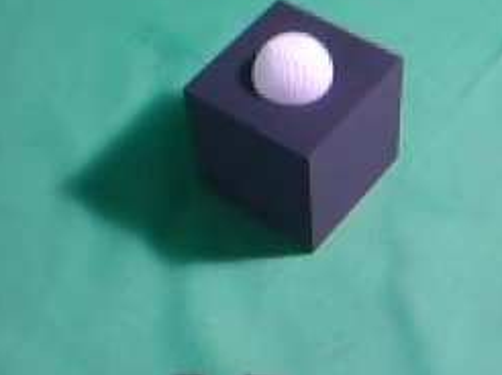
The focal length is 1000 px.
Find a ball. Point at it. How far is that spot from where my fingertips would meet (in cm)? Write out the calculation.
Where the fingertips would meet: pixel (213, 368), depth: about 12.1 cm
Ball: pixel (294, 68), depth: about 49.0 cm
Forward = object depth - fingertip depth = 49.0 - 12.1 = 36.9 cm
Right of the fingertips: about 3.6 cm
Down from the fingertips: about -7.0 cm
Straight-line distance = sqrt(forward^2 + right^2 + down^2) = sqrt(36.9^2 + 3.6^2 + (-7.0)^2) = 37.7 cm
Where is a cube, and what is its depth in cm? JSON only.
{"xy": [313, 147], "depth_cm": 47.0}
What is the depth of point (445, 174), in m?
0.550
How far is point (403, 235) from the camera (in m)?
0.528
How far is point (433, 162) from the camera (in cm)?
55.7
